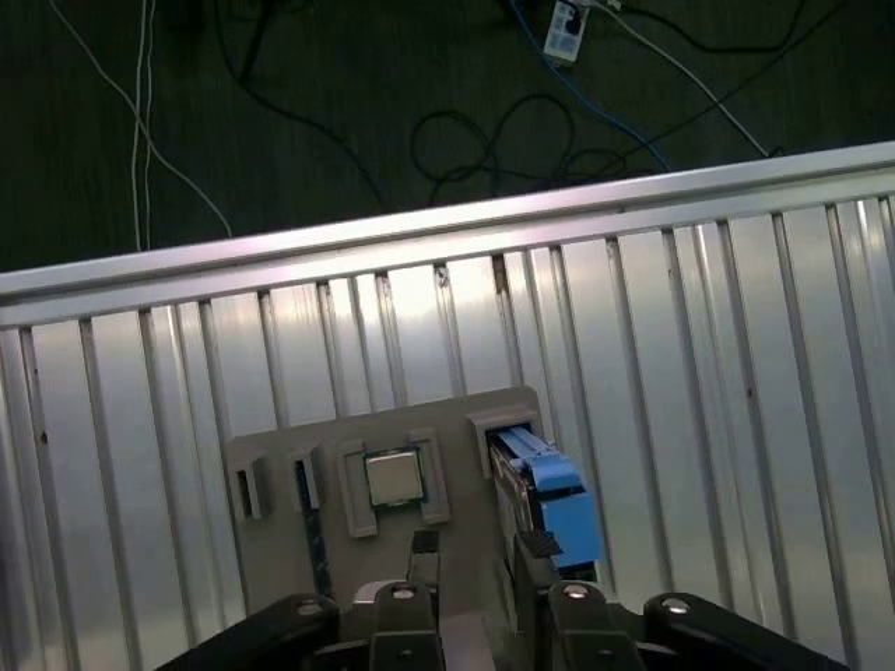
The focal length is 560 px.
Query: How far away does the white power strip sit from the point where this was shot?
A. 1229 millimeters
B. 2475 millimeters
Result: A
